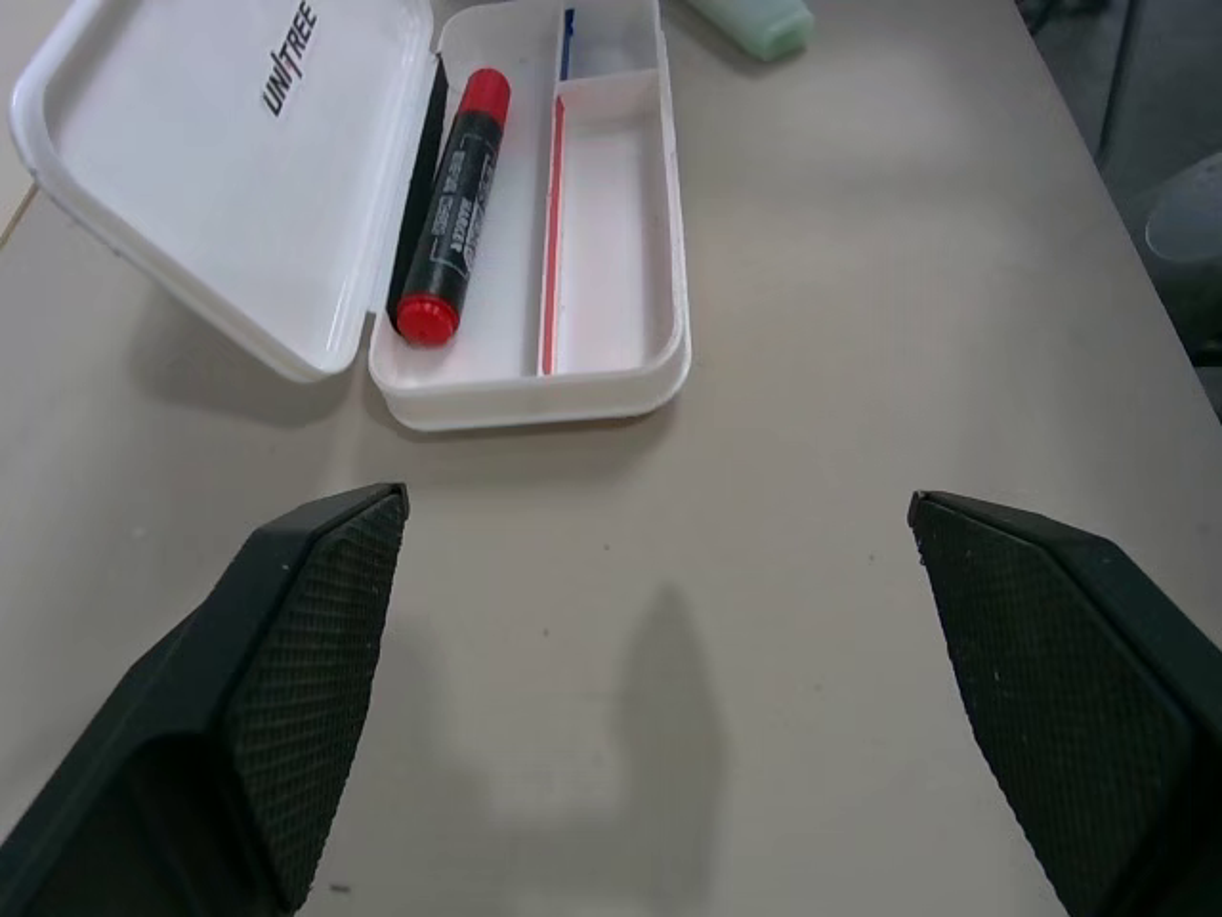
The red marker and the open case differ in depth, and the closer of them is the open case.
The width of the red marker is 15 millimeters.
